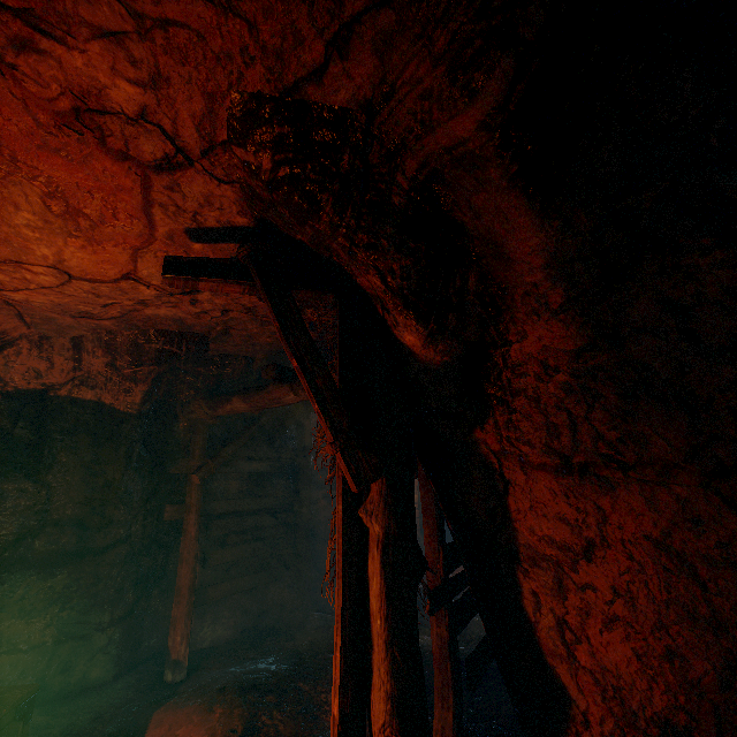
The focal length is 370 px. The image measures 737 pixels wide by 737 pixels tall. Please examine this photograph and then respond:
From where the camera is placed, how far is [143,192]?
2406 millimetres

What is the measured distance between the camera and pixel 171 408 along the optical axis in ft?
19.7

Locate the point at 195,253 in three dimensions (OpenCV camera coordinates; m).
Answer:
(-1.45, -0.96, 3.09)

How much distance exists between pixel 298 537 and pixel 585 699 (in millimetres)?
6559

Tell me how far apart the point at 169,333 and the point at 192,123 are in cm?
331

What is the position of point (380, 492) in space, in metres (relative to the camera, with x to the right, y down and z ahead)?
(0.08, 0.78, 2.32)

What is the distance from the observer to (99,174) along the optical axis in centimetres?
221

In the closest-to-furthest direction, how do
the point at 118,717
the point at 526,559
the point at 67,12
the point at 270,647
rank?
the point at 67,12, the point at 526,559, the point at 118,717, the point at 270,647

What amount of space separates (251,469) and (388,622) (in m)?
5.62

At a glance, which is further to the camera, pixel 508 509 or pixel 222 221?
pixel 222 221

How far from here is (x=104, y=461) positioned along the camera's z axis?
5.20 metres

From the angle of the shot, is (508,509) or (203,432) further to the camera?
(203,432)

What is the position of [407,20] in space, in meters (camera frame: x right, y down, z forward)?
(0.15, -1.38, 1.46)

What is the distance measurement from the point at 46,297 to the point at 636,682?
17.4 feet

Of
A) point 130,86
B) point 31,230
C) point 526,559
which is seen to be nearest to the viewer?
point 130,86

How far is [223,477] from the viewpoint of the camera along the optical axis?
700 centimetres

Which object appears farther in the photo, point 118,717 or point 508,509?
point 118,717

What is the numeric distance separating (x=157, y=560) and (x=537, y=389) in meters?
6.36

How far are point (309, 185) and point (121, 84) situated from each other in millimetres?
994

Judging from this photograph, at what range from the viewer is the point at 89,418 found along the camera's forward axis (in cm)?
514

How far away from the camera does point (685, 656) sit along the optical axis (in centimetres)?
170

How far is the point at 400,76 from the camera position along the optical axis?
1676mm

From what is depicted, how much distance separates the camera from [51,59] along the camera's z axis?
1.72 m
